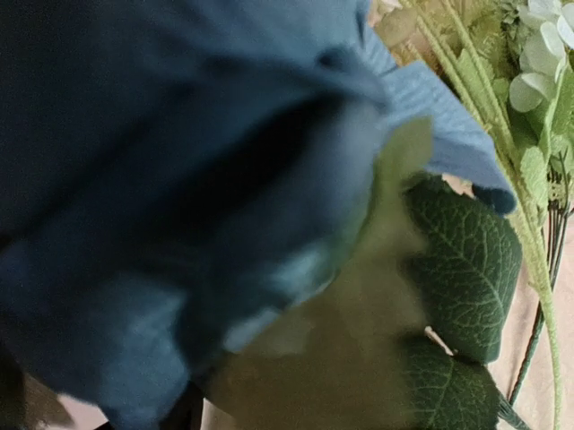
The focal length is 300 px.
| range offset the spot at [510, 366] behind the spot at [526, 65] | 55 mm |
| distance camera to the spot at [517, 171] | 116 mm |
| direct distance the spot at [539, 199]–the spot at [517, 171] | 19 mm |
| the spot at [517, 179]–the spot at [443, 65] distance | 65 mm |
